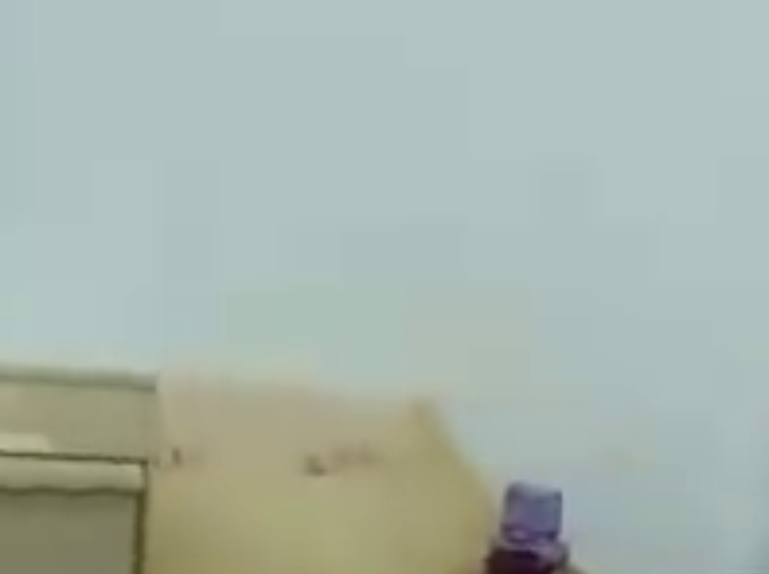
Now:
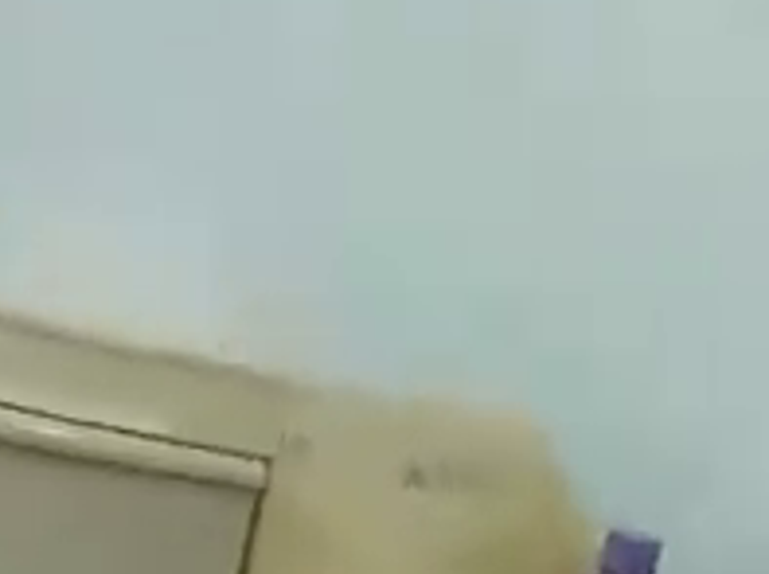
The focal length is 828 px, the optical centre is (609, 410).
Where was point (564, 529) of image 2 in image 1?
[464, 493]
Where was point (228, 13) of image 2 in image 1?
[70, 28]
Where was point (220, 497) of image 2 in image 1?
[104, 506]
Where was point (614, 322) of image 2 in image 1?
[493, 280]
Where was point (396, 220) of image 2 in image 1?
[260, 209]
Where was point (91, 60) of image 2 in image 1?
out of view
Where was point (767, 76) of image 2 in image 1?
[620, 17]
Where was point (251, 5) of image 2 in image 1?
[93, 17]
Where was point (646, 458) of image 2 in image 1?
[544, 413]
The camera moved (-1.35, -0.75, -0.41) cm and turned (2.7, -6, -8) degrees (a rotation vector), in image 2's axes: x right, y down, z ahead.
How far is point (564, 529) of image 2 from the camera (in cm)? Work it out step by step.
Same point in image 1: (464, 493)
Lens distortion: small
With the camera's turn undone = (464, 493) rotated by (-2.7, 6, 8) degrees = (539, 516)
Shift in x = 539 - 564 = -25 px
Pixels from centre = 539 - 609 = -70 px
Depth = (focal length * move right - pixels from centre * move ahead) / shift = (828 * (-1.35) - (-70) * (-0.41)) / (-25) = (-1117.8 - 28.7) / (-25) = -1146.5 / (-25) = 45.9 cm
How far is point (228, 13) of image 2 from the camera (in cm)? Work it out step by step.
Same point in image 1: (70, 28)
Lens distortion: too large to triangulate
Depth: about 38.9 cm
